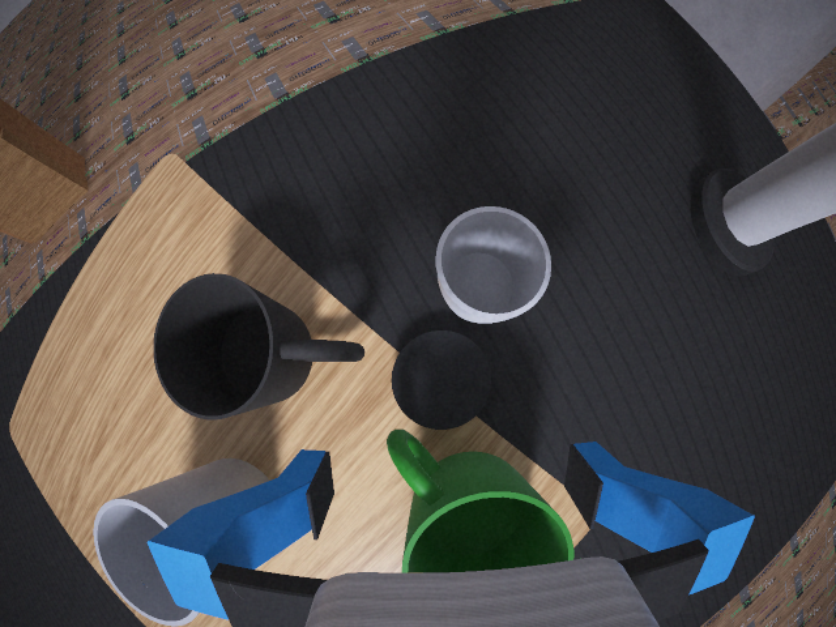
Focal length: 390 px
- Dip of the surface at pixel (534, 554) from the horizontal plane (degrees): 90
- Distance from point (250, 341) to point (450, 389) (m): 0.133
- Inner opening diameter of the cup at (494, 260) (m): 0.053
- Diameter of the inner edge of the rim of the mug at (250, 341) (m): 0.069
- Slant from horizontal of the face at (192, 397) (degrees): 88
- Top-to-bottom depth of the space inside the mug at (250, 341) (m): 0.070
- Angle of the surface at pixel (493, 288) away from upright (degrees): 90
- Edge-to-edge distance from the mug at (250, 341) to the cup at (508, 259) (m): 0.050
